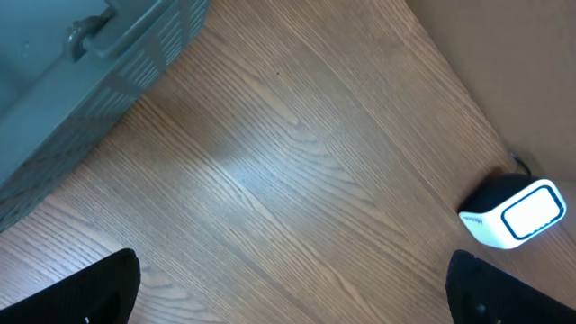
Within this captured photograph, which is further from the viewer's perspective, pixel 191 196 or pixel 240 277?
pixel 240 277

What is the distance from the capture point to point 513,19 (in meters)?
0.368

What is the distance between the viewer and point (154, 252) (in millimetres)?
385

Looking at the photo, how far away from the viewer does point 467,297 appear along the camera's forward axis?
0.264 ft

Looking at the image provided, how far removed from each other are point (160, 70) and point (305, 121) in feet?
0.656

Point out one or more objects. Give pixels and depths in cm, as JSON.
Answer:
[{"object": "grey ribbed plastic basket", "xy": [81, 62], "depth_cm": 16.1}]

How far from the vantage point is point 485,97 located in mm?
488

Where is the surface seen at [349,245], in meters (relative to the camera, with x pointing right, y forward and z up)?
(0.095, 0.464, -0.131)

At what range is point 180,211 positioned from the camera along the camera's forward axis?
1.277 ft

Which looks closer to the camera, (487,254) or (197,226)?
(197,226)

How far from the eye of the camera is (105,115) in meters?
0.264

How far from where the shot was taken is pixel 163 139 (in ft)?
1.229

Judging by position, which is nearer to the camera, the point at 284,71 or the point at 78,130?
the point at 78,130

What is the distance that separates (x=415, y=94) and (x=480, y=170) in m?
0.196

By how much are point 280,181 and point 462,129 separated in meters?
0.334

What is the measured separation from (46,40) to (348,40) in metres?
0.382

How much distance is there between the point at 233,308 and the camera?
0.422 m

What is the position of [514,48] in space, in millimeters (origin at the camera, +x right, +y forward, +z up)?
(306, 394, 156)
